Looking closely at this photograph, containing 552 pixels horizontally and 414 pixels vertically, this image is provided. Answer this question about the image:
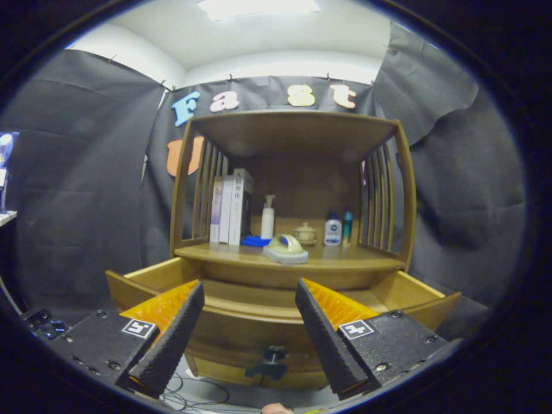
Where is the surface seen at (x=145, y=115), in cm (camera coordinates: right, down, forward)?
(-93.2, -79.5, 93.6)

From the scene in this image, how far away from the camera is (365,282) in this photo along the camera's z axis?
414mm

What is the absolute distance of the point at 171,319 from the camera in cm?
7.2

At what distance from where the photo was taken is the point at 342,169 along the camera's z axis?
0.693 metres

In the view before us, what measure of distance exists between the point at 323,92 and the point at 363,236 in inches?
49.13

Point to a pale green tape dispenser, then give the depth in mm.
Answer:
(286, 248), 369 mm

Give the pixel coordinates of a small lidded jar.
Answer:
(305,233)

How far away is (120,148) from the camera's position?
78.2cm

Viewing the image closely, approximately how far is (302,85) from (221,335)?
1.649m

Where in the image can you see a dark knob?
[272, 359]

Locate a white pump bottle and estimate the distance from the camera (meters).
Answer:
(268, 218), 0.663 meters

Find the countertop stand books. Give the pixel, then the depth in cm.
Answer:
(232,208), 56.0 cm

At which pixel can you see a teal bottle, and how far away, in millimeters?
(347,227), 655 millimeters

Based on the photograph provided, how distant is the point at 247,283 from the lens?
1.498 ft

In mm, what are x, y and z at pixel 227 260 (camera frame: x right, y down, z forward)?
(-98, 126, 358)

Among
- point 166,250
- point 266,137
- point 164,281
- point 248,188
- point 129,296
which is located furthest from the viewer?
point 166,250

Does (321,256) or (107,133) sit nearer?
(321,256)

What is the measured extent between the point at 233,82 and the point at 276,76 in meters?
0.372

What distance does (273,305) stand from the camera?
35.3cm

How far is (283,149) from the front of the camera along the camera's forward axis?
0.620 m

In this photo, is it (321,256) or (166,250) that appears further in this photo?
(166,250)

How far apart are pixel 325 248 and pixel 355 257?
0.523ft

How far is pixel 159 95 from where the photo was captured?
1.032 metres
